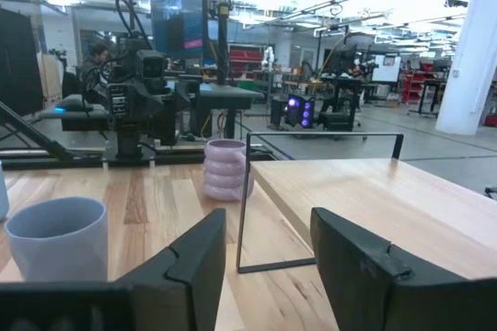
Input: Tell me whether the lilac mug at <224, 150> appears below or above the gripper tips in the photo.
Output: above
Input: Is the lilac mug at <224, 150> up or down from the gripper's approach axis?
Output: down
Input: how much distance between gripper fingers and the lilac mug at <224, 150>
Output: 430 millimetres
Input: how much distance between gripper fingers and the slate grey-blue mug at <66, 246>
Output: 238 millimetres
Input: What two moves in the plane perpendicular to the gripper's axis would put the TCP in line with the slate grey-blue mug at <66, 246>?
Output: left by 168 millimetres, down by 106 millimetres
